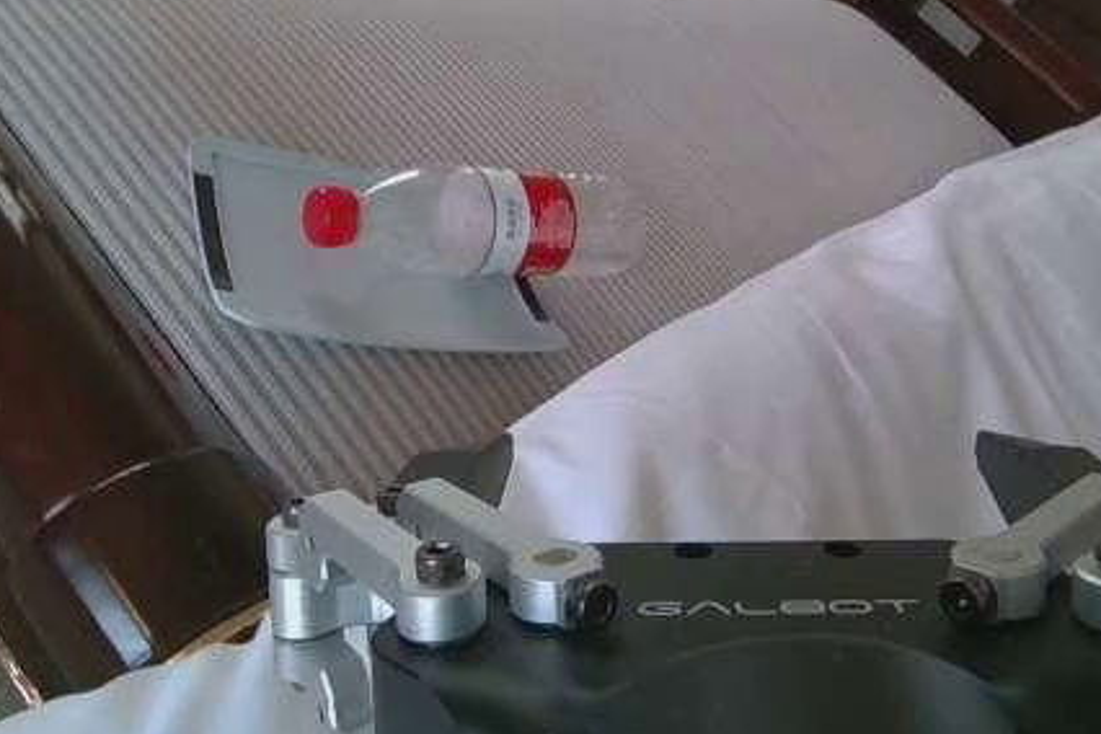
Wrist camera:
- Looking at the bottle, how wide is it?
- around 60 millimetres
